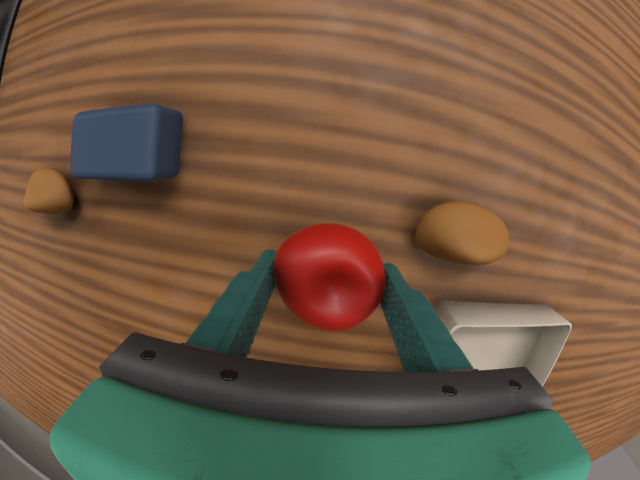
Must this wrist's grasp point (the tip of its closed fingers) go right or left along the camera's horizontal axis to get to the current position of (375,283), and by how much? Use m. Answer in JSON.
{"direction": "right", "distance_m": 0.027}

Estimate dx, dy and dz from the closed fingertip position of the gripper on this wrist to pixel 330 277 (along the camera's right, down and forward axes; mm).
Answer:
(0, -1, -32)

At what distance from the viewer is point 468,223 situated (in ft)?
0.662

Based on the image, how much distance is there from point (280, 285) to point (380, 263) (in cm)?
6.4

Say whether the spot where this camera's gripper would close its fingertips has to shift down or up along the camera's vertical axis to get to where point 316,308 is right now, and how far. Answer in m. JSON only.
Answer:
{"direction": "down", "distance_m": 0.019}

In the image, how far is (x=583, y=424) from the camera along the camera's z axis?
339 mm

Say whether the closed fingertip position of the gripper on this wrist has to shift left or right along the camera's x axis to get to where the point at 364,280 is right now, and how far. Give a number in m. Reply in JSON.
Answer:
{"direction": "right", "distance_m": 0.020}

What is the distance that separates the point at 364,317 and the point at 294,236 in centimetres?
6.7

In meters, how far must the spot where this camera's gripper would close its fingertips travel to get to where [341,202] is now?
0.063

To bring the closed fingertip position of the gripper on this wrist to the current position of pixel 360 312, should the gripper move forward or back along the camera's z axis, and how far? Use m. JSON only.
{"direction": "back", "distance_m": 0.032}

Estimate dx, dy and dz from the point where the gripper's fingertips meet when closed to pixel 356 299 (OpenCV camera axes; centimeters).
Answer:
(1.6, 1.3, -3.1)

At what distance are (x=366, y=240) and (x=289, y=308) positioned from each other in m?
0.065

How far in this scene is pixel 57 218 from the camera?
245 mm

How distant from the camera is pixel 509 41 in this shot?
0.629 ft

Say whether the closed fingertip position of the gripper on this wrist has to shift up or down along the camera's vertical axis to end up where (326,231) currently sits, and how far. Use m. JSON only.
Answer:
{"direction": "up", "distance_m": 0.028}

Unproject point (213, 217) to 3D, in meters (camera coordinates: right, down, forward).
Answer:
(-0.093, -0.020, 0.242)

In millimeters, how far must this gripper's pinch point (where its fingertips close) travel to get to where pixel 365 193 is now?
74

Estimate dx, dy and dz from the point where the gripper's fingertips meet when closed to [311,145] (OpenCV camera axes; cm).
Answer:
(-1.3, -9.9, 1.9)

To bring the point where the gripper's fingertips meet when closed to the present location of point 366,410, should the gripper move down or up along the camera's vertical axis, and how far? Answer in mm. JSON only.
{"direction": "down", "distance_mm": 17}

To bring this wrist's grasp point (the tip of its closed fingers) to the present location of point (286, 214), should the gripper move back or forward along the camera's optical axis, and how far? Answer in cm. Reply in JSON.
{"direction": "forward", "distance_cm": 3.4}
